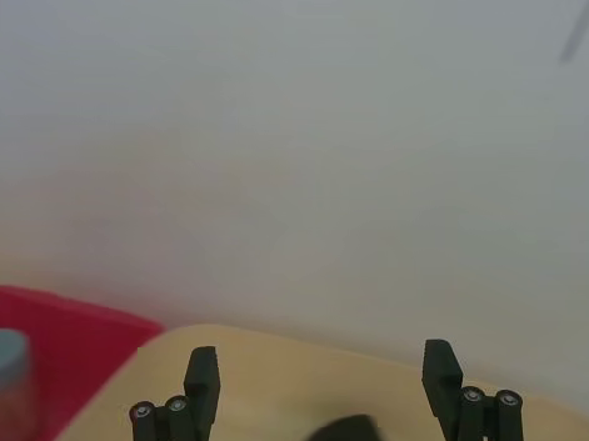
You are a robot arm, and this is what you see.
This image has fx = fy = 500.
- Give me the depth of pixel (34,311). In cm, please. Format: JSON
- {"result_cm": 43.7}
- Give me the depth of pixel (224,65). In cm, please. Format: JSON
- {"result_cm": 38.5}
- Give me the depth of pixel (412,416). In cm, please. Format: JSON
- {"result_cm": 39.0}
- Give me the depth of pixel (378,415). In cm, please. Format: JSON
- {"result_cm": 39.9}
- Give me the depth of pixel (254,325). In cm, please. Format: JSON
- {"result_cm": 46.8}
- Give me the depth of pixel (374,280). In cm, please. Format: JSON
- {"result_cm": 41.9}
